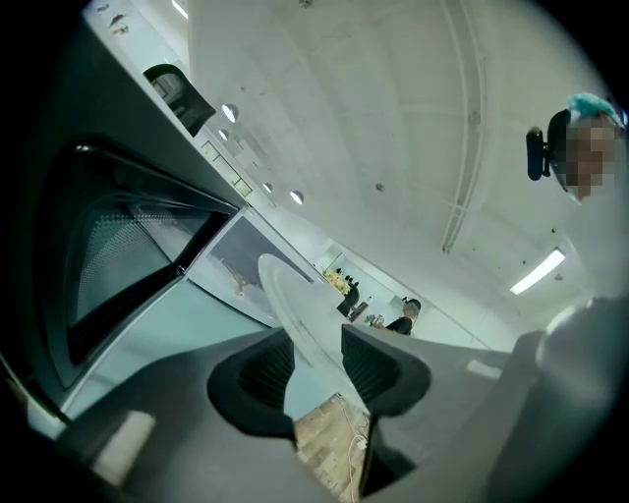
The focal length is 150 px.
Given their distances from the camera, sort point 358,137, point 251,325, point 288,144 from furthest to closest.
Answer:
point 288,144, point 358,137, point 251,325

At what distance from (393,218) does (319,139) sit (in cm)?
276.9

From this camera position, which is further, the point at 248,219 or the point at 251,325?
the point at 251,325

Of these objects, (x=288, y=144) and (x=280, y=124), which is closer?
(x=280, y=124)

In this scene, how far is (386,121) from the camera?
6.099 feet

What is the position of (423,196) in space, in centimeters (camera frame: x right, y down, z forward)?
(213.8, -110.2, 250.9)

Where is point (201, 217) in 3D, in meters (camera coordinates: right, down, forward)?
(-0.181, -0.054, 0.199)

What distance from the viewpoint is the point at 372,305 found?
4.313 m

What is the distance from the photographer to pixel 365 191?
11.936 ft

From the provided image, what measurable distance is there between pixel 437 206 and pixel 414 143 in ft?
4.264

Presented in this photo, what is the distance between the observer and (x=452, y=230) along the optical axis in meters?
2.324

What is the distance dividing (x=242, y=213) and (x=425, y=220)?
12.342 feet

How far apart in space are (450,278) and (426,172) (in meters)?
2.330

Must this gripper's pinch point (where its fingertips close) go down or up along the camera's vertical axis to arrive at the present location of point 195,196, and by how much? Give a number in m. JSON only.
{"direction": "up", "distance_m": 0.098}

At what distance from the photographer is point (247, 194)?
17.612 feet

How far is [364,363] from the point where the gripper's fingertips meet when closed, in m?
0.045

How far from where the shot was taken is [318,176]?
168.08 inches

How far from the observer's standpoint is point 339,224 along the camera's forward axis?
4.250m

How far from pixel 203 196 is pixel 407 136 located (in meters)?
2.962

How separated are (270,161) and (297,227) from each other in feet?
8.597

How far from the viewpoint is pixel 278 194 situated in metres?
5.614

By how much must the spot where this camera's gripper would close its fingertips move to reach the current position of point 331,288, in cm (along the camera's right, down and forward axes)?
(4.0, 6.1, 34.5)

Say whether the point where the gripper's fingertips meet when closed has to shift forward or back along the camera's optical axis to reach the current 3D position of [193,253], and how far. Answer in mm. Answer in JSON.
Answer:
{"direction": "forward", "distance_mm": 131}

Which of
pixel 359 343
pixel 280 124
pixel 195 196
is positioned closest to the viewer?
pixel 359 343

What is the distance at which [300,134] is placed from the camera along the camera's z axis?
3269 mm

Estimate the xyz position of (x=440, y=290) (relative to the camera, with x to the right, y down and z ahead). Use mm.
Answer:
(2712, 842, 2636)

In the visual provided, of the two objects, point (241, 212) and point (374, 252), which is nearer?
point (241, 212)
